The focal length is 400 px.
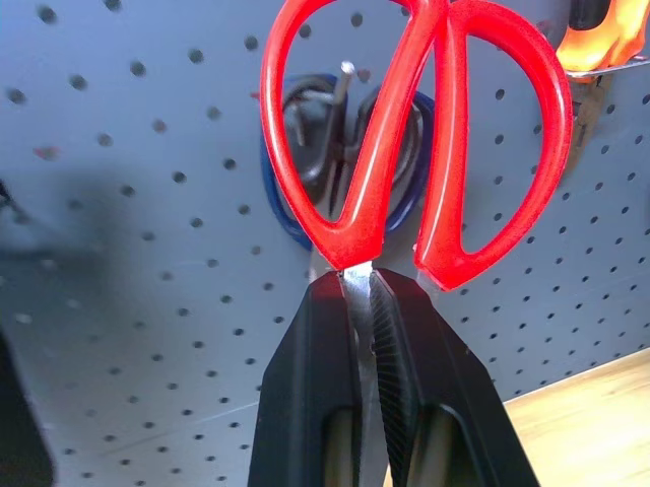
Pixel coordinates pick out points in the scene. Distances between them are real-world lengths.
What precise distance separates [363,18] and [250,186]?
9.0 centimetres

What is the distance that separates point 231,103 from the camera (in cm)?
17.6

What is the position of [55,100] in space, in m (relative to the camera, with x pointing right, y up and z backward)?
(-0.111, 0.060, -0.163)

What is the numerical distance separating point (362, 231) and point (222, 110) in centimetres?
11.7

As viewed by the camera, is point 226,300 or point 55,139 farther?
point 226,300

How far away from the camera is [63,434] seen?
0.813 feet

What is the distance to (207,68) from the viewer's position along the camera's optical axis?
0.168 metres

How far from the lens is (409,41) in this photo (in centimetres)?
8.8

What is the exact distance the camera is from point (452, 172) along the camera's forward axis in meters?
0.091

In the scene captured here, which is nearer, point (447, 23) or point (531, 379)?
point (447, 23)

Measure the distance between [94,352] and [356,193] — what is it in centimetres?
20.6

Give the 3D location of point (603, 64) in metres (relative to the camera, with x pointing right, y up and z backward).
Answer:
(0.136, 0.089, -0.193)

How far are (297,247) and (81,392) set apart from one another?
0.512 ft

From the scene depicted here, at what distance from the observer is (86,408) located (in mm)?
242

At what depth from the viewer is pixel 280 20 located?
0.096 metres

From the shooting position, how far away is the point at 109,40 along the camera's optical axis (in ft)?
0.517

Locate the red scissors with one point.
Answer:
[389, 130]
